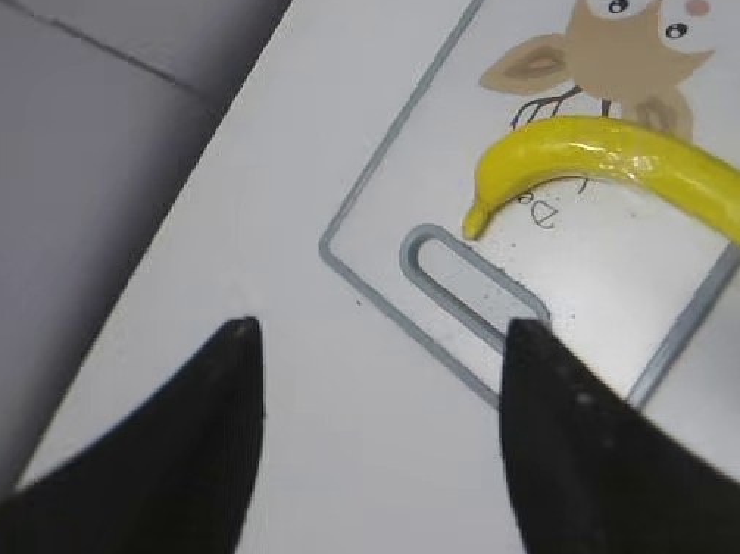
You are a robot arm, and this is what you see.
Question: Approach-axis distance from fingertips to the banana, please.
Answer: 28.4 cm.

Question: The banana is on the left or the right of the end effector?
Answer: Right.

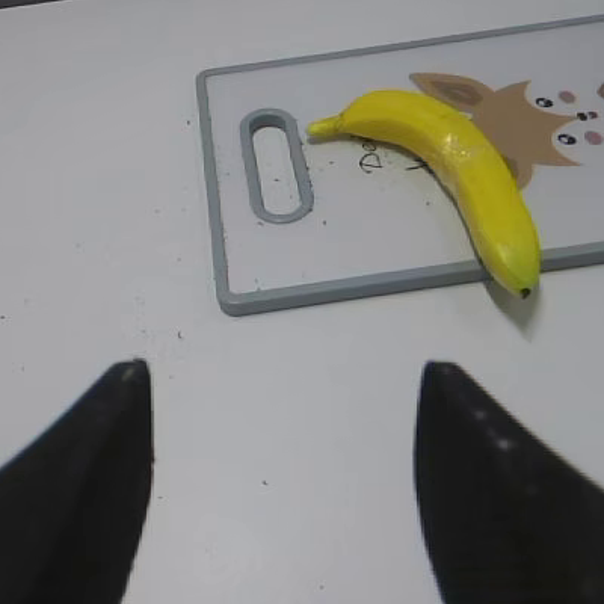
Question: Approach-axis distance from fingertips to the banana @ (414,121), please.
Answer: 36.9 cm.

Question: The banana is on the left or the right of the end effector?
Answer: Right.

